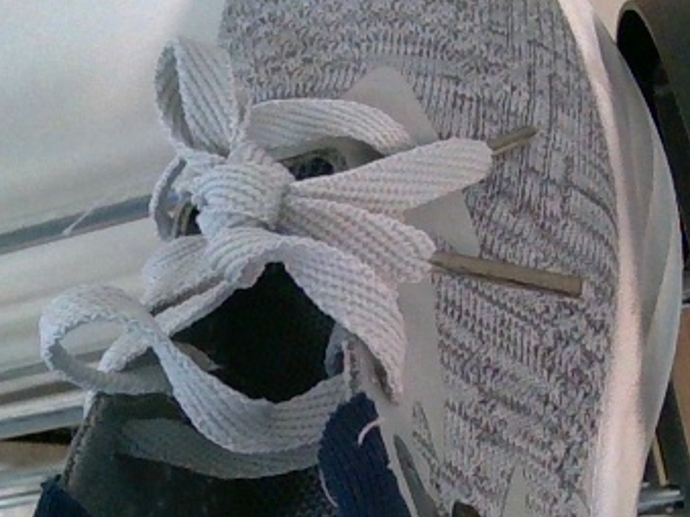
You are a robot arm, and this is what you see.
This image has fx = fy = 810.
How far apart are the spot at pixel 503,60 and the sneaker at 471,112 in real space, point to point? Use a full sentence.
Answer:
The straight-line distance between the spot at pixel 503,60 and the sneaker at 471,112 is 1.4 centimetres.
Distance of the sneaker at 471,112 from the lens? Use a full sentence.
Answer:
The camera is separated from the sneaker at 471,112 by 14.3 centimetres.
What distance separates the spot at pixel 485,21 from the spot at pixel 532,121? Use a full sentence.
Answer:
Measured point to point, the spot at pixel 485,21 and the spot at pixel 532,121 are 2.4 centimetres apart.
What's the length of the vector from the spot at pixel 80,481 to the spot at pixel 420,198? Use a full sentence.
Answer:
A string stretched from the spot at pixel 80,481 to the spot at pixel 420,198 would measure 6.0 centimetres.
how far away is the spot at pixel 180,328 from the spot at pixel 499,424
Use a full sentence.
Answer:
The estimated distance from the spot at pixel 180,328 to the spot at pixel 499,424 is 4.6 centimetres.
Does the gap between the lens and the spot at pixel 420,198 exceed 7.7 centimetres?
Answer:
Yes
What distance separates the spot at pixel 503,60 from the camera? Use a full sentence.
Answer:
The distance from the camera to the spot at pixel 503,60 is 14.9 centimetres.
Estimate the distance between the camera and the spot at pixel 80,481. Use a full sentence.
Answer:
Looking through the camera, the spot at pixel 80,481 is about 10.4 centimetres away.
